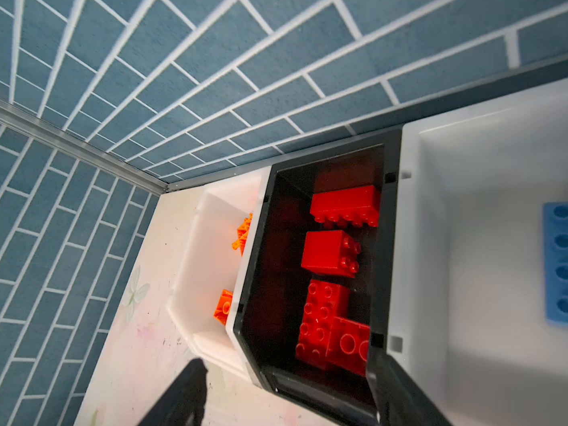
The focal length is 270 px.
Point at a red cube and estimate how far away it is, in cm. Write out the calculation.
Position in the image: (332, 249)
Opposite edges: (304, 248), (357, 256)
Size in the image = √((357 − 304)² + (256 − 248)²) = 54 px
Real size ≈ 4.8 cm
Distance = focal length × real size ÷ size in the image = 270 × 4.8 ÷ 54 = 24.0 cm
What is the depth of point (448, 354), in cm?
18.1
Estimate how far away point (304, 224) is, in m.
0.274
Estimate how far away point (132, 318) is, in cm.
51.9
